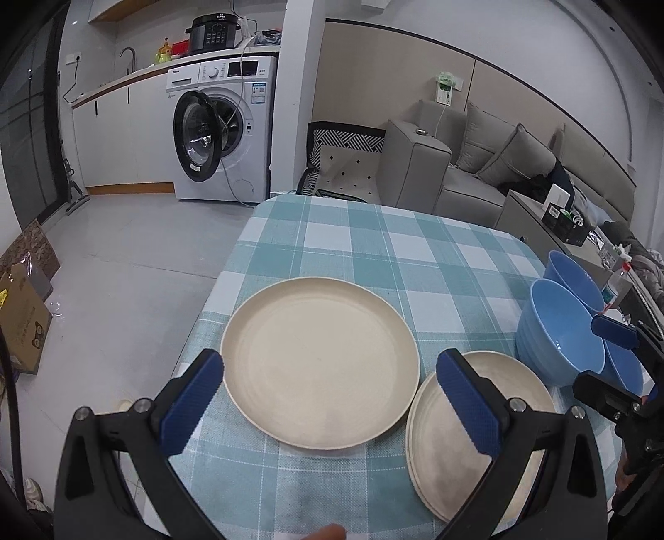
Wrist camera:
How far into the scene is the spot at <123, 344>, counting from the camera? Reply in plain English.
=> Maybe 65.6 cm.
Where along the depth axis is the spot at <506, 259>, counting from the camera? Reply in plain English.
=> Roughly 46.7 cm from the viewpoint.
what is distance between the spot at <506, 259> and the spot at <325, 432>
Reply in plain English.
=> I'd say 50.8 cm.
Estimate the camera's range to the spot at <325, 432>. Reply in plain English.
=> It's 19.9 cm away.
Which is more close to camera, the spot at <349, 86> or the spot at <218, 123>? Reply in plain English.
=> Pretty sure it's the spot at <218, 123>.
